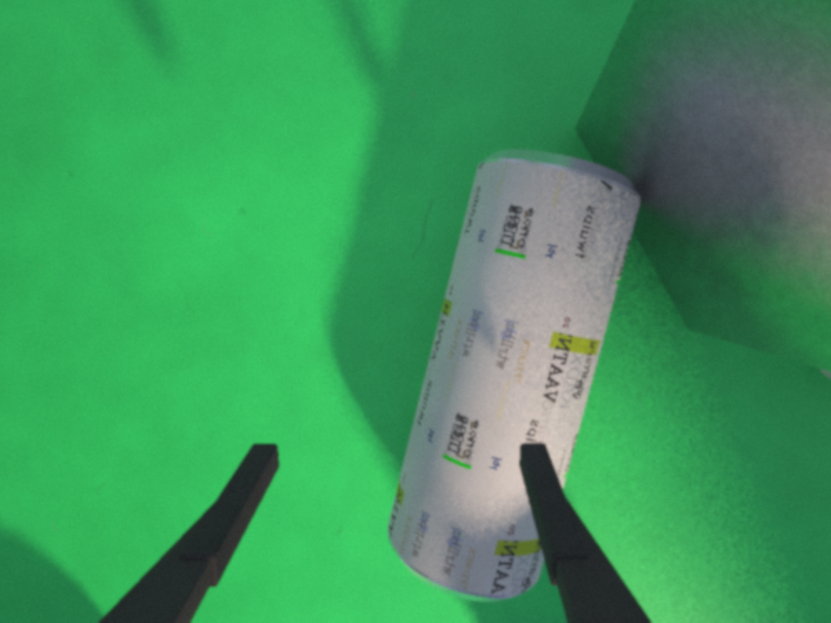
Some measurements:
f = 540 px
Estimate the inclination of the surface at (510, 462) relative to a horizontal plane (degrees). approx. 12°
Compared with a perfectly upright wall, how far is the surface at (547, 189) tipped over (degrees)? approx. 82°
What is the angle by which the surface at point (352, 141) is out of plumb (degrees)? approx. 90°
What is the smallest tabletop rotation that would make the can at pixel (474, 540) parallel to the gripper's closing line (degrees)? approx. 76°
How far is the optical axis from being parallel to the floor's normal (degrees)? approx. 10°
